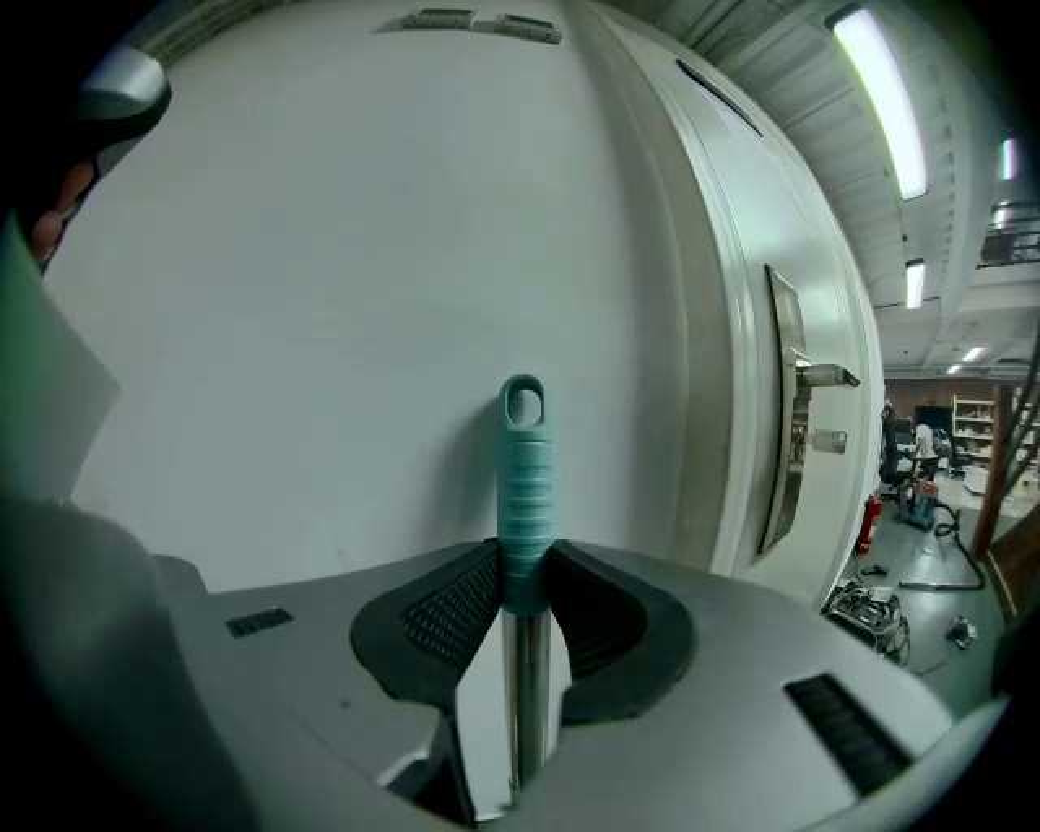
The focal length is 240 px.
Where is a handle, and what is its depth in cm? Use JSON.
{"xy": [525, 446], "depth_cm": 10.3}
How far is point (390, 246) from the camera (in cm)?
9.8
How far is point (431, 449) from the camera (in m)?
0.107
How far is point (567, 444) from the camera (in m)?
0.126
